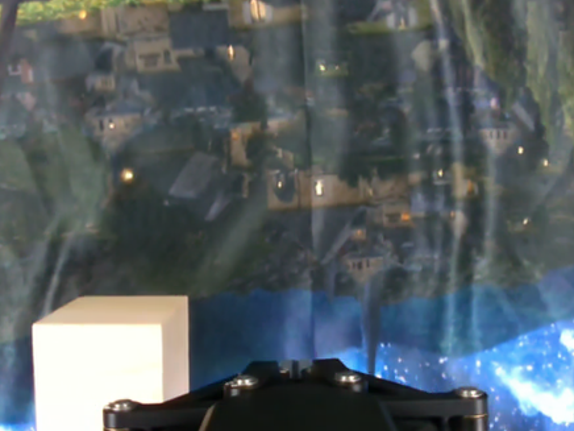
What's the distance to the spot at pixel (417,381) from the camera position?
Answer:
About 330mm
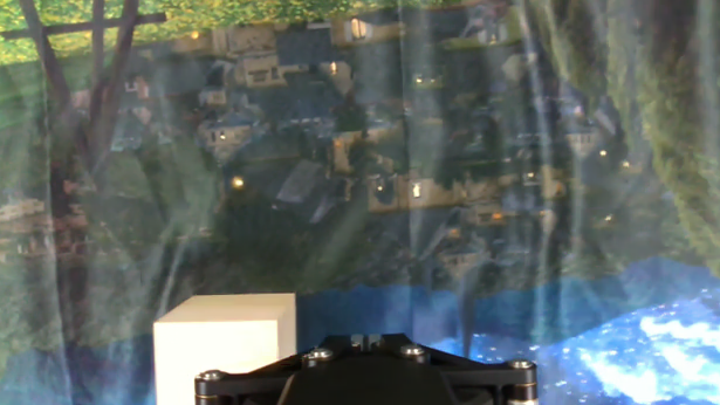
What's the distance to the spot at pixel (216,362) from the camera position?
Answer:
About 260mm
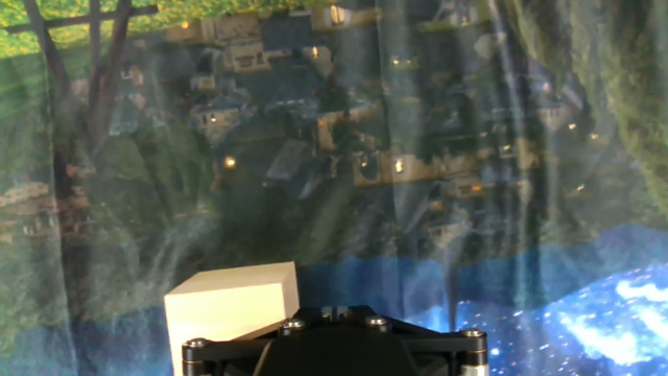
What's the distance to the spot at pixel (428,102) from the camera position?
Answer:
About 291mm
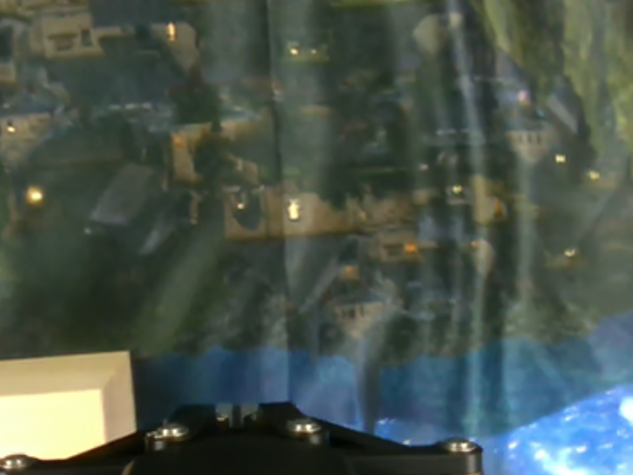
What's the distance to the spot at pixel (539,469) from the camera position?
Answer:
About 325mm
